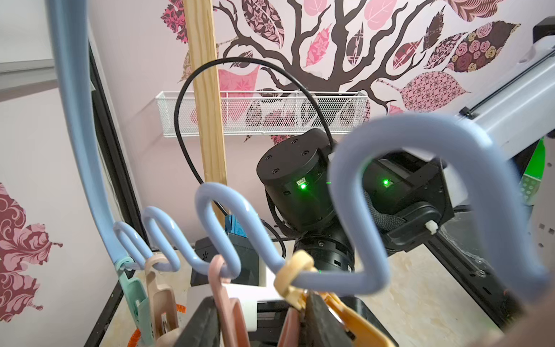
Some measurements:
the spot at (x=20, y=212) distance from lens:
0.328 metres
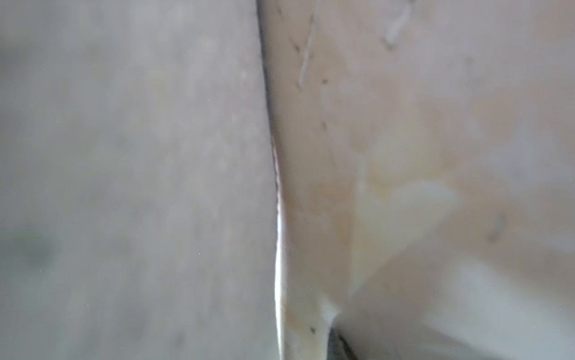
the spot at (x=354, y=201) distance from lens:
0.068 metres
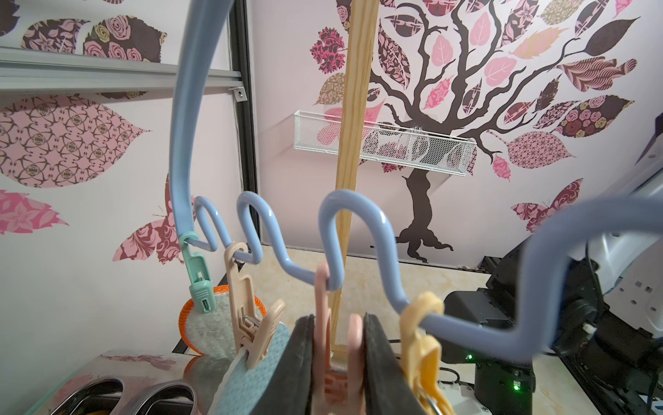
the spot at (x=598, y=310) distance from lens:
0.226 metres
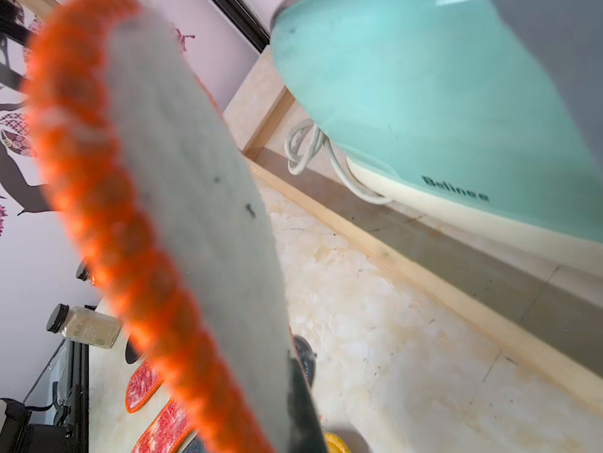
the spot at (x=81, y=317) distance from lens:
0.529 metres
